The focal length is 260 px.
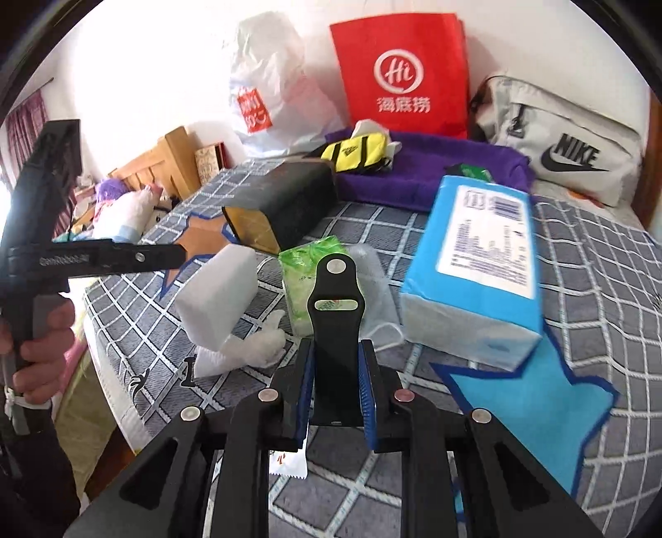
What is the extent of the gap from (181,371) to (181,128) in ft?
3.150

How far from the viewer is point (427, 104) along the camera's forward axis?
0.339 metres

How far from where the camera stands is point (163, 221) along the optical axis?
0.401 metres

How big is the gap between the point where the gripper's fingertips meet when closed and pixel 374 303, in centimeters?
8.1

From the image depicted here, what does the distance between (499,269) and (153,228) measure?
52.5 centimetres

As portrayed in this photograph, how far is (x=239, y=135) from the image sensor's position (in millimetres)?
492

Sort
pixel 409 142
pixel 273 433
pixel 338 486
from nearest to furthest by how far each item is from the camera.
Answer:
pixel 273 433 → pixel 338 486 → pixel 409 142

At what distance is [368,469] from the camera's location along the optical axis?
0.397ft

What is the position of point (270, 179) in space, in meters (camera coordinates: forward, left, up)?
(0.267, 0.075, 0.116)

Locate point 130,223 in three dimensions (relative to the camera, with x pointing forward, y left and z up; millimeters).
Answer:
(778, 845, 238)

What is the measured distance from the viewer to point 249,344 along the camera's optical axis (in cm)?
17.6

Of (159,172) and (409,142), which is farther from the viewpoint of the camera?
(159,172)

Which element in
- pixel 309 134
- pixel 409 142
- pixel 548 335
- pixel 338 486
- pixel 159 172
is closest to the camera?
pixel 338 486

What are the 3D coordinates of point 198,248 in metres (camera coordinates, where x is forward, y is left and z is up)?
(0.312, 0.188, 0.045)

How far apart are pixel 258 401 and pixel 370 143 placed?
36.4cm

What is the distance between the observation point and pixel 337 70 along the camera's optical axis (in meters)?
0.434

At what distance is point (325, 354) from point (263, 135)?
0.486m

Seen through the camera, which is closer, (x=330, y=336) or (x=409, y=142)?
(x=330, y=336)

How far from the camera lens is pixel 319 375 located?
111mm

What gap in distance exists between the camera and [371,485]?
11.3 centimetres

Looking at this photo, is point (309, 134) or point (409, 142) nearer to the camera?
point (409, 142)

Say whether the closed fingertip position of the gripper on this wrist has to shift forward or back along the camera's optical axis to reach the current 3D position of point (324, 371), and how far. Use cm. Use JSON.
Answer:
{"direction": "back", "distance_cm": 1.8}

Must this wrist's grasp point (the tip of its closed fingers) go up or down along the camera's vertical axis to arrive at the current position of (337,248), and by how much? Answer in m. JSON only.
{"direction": "up", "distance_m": 0.064}

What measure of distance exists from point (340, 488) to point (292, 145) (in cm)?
52.8

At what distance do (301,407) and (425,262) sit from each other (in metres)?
0.111

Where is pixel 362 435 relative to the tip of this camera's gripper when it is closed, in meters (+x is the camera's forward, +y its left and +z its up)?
(0.007, -0.015, -0.058)

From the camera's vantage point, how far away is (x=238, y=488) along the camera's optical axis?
3.9cm
